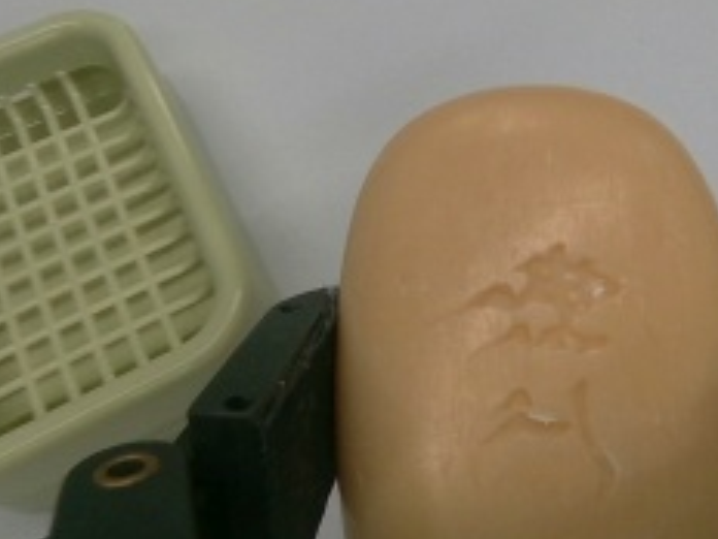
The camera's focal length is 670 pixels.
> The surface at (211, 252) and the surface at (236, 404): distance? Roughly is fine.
4 in.
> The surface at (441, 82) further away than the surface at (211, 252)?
Yep.
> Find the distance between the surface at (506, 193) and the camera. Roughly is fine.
3 in.
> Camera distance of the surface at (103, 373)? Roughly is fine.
7 in.
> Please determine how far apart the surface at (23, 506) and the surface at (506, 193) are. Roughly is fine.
6 in.
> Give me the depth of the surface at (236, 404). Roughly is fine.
3 in.
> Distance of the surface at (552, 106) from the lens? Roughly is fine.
3 in.
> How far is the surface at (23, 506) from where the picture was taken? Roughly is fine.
7 in.
